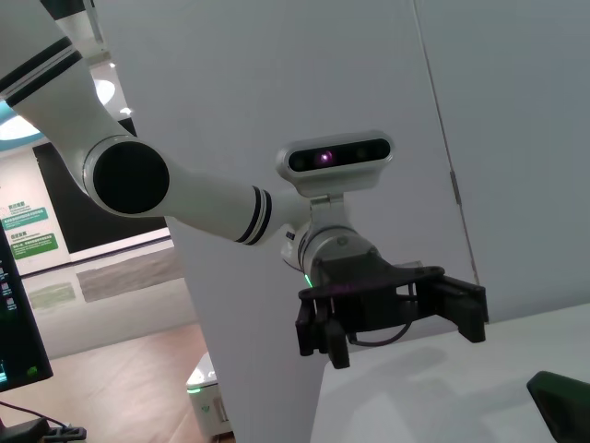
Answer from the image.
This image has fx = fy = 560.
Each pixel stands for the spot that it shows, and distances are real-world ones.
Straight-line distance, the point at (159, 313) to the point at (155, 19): 3.26m.
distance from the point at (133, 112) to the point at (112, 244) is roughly 3.59m
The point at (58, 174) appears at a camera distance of 4.08m.
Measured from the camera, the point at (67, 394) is 2.95m away.
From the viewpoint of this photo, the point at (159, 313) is 3.78m away.
